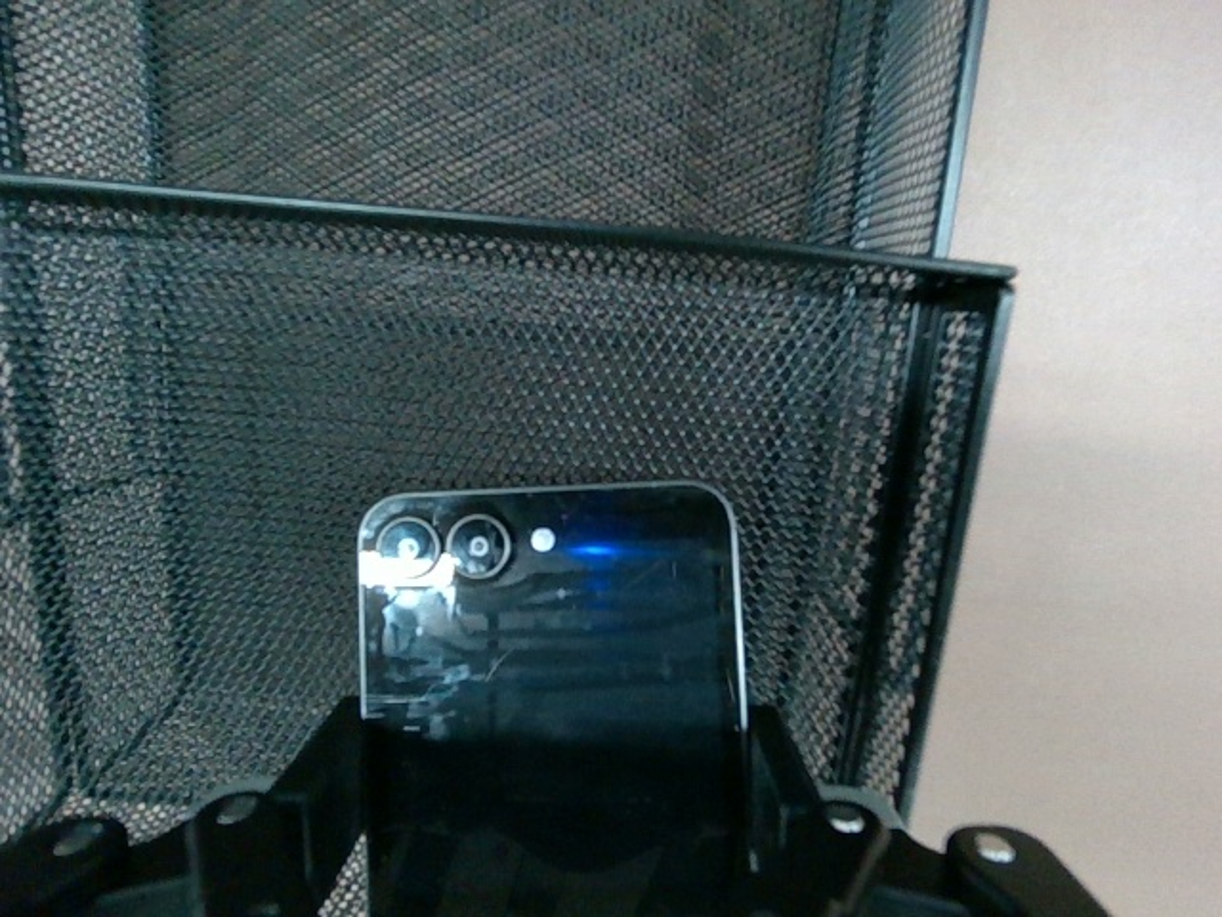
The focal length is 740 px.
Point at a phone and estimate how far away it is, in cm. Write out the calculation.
Position in the image: (554, 682)
Edge pixels: (361, 704), (745, 696)
Size in pixels = √((745 − 361)² + (704 − 696)²) = 384 px
Real size ≈ 7.5 cm
Distance = focal length × real size / size in pixels = 740 × 7.5 / 384 = 14.5 cm
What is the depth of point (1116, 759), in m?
0.315
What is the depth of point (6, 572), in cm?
22.9
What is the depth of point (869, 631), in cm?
16.7
